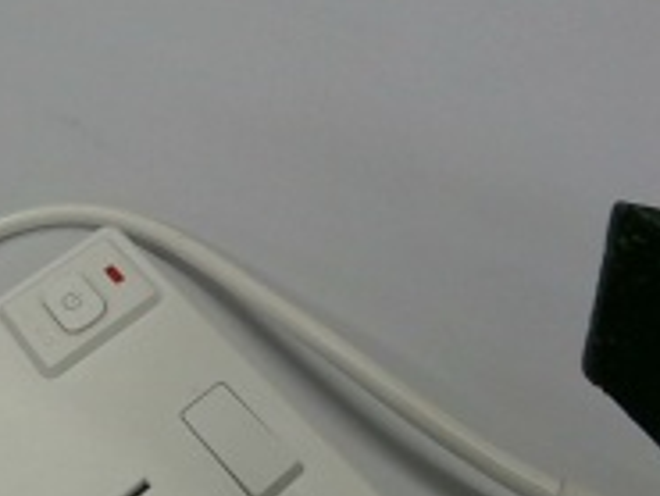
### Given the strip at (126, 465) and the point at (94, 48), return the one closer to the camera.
The strip at (126, 465)

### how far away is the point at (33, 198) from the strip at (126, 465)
4.6 inches

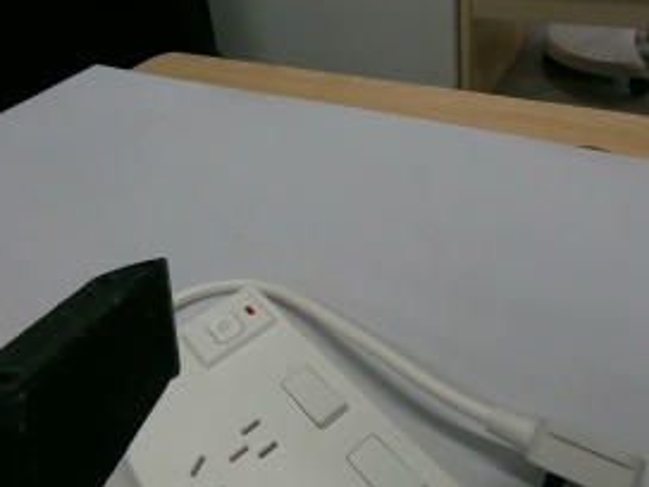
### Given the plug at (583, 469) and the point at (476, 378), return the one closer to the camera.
The plug at (583, 469)

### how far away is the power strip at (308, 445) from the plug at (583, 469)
3.8 inches

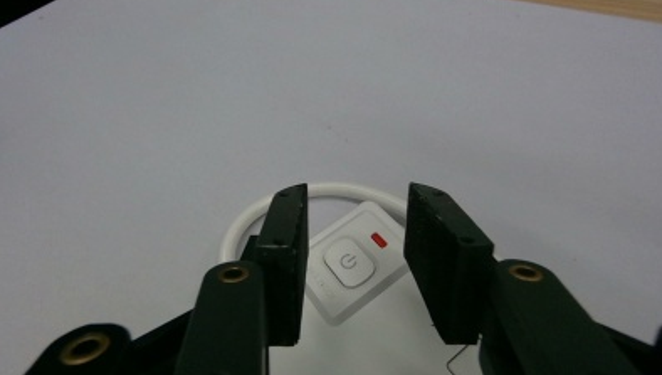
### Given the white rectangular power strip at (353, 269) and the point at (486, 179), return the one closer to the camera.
The white rectangular power strip at (353, 269)

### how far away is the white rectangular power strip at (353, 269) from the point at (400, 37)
7.6 inches

